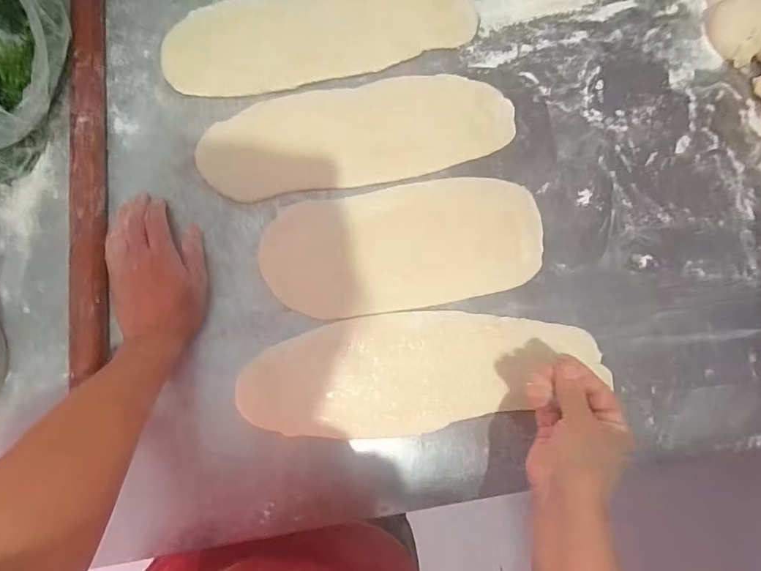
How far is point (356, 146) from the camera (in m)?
0.46
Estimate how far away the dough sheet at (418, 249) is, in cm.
44.6
